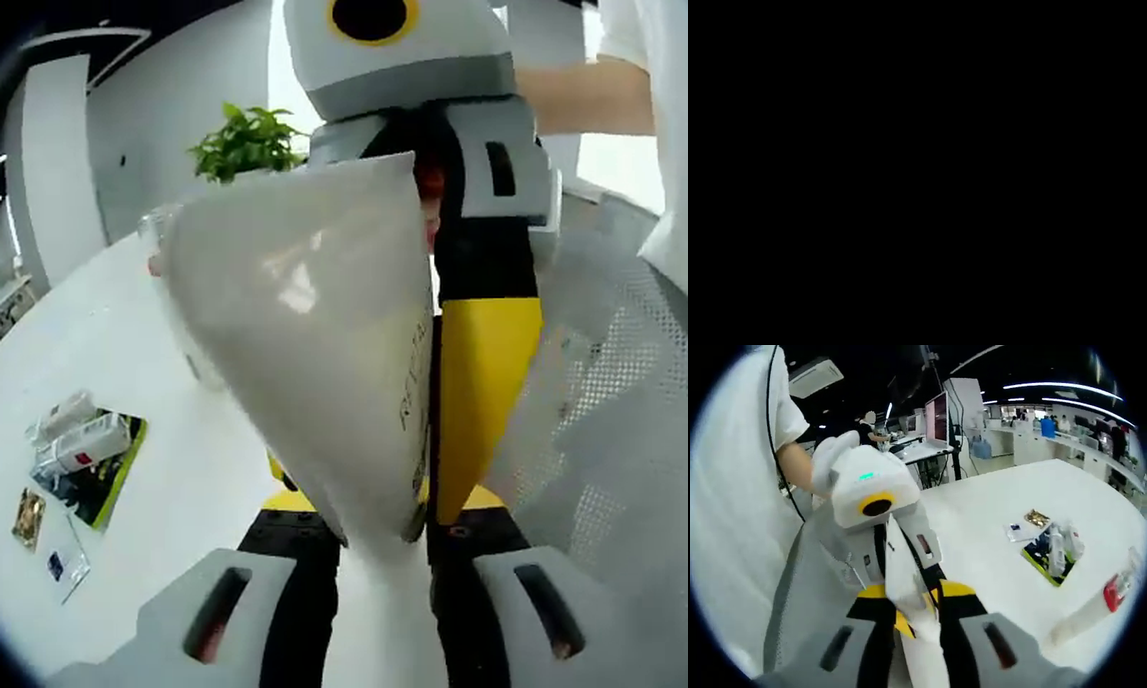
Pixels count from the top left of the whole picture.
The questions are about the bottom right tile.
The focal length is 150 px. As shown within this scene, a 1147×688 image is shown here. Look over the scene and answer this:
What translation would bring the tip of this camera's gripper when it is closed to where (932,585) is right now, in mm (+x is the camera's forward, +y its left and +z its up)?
(6, -3, -12)

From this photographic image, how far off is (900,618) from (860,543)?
0.083m

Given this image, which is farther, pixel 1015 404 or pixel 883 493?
pixel 1015 404

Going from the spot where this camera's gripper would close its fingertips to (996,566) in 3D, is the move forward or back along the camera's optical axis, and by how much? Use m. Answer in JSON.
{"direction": "forward", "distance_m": 0.108}

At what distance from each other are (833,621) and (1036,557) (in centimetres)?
40.5

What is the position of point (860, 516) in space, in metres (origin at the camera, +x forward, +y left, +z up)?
(0.107, 0.043, -0.001)

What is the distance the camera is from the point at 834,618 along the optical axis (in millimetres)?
203

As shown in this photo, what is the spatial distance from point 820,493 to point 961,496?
1.438ft

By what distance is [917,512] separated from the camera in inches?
5.96

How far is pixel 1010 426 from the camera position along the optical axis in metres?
2.524

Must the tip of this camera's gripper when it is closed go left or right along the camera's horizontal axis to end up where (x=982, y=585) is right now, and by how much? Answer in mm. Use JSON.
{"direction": "right", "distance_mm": 98}

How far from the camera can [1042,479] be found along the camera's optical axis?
0.449m

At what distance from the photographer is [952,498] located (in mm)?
475

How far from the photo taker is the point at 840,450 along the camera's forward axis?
99 millimetres

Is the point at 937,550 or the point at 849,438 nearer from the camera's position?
the point at 849,438

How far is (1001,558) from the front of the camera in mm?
245

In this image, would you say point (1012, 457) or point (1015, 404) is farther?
point (1015, 404)

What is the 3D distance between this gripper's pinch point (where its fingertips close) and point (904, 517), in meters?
0.062

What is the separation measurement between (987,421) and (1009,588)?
3.801 metres

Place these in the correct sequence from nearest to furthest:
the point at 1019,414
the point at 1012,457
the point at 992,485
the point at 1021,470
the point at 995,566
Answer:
the point at 995,566 → the point at 992,485 → the point at 1021,470 → the point at 1012,457 → the point at 1019,414

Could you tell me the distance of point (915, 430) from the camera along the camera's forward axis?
4.440 feet

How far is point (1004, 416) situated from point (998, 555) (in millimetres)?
5894

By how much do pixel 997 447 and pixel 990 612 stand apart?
3793 mm

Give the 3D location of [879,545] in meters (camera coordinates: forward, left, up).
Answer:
(0.147, 0.038, -0.030)

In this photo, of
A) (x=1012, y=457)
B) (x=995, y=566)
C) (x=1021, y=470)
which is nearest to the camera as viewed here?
(x=995, y=566)

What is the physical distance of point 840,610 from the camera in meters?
0.219

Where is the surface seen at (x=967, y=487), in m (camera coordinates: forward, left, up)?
(0.520, -0.183, 0.103)
